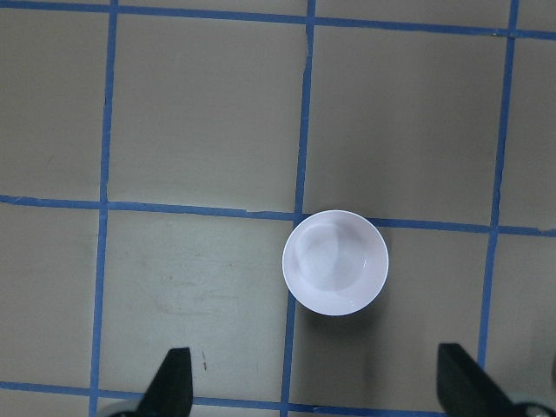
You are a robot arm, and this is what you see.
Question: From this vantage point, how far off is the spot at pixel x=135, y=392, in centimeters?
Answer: That's 51.7cm.

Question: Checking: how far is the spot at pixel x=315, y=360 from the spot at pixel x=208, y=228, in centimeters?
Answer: 21.5cm

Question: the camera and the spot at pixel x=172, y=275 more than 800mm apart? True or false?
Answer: false

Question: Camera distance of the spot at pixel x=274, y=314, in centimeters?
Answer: The camera is 51.0cm from the spot at pixel x=274, y=314.

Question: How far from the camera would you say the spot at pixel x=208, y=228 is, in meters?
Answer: About 0.505m from the camera.

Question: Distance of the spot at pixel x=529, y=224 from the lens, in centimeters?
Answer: Roughly 50.1cm.

